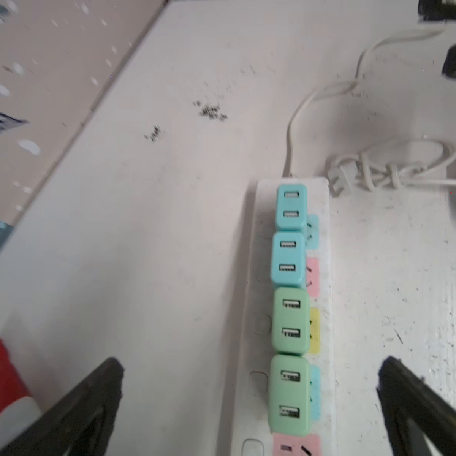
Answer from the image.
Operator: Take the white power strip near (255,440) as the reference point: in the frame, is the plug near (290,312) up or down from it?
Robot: up
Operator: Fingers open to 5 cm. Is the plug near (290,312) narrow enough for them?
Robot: yes
